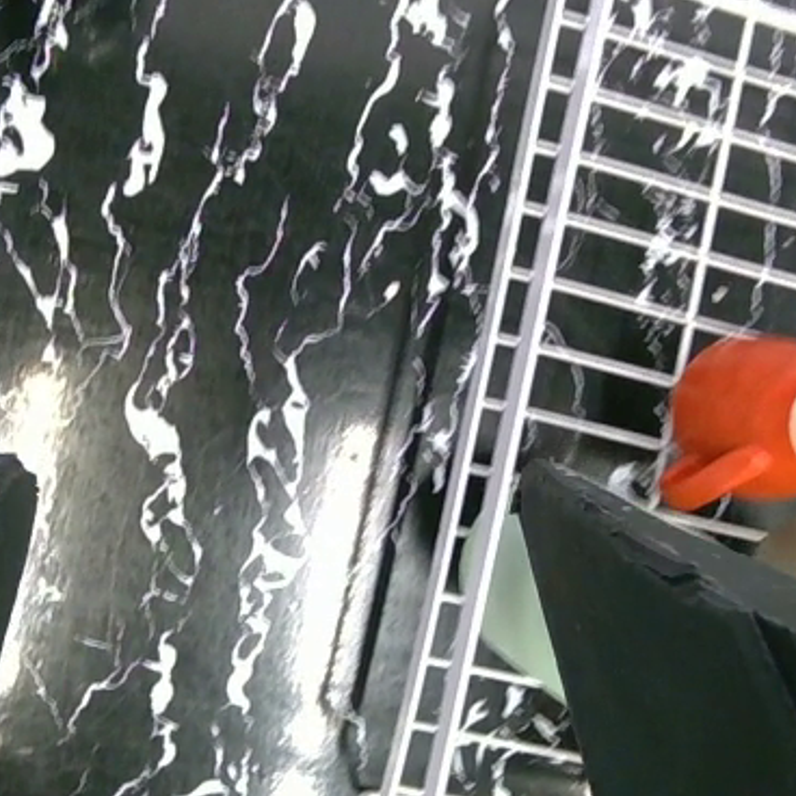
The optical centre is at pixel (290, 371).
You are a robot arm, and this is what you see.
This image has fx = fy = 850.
Determine where the orange-red mug lies with respect to the gripper's fingertips, reporting x, y, z in cm with camera axes x right, y down, z forward. (17.1, -0.1, 14.3)
